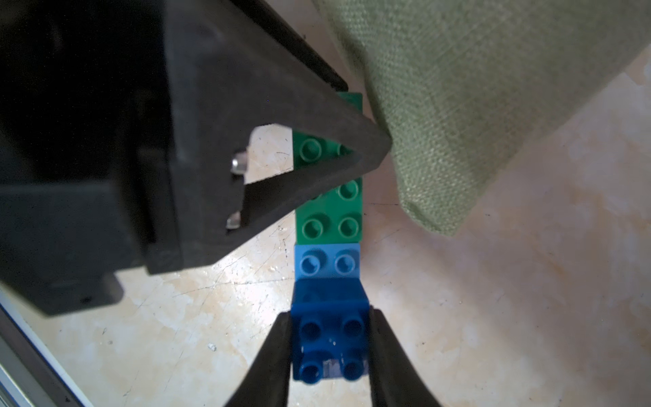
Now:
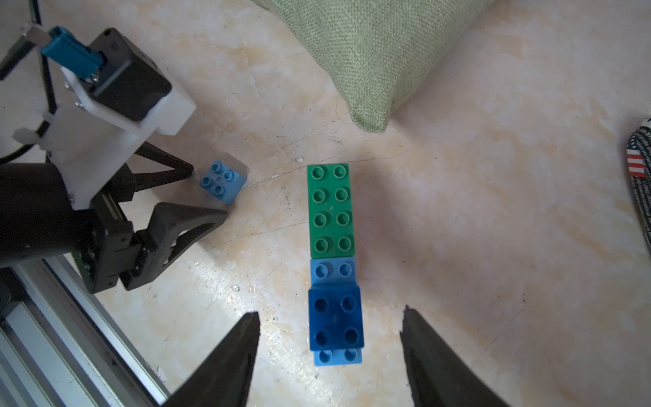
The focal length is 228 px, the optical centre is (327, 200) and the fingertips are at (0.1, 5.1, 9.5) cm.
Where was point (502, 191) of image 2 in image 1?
[564, 272]
